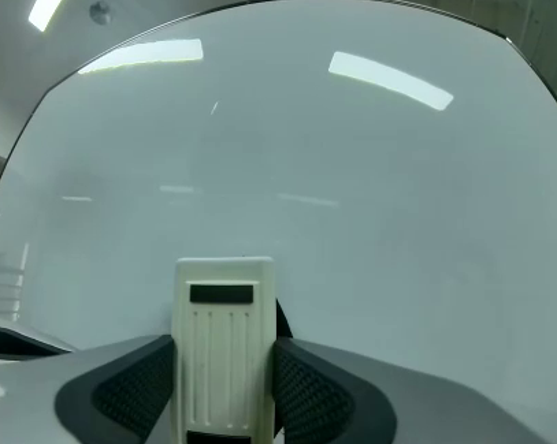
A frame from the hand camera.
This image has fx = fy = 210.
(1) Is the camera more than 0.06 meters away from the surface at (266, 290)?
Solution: Yep
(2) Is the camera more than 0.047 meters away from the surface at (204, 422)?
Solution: Yep
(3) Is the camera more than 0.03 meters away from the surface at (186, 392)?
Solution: Yep
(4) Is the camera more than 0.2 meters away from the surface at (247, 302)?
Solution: Nope
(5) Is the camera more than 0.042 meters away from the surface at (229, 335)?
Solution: Yep
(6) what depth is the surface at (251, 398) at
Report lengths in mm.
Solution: The surface at (251, 398) sits about 85 millimeters away.
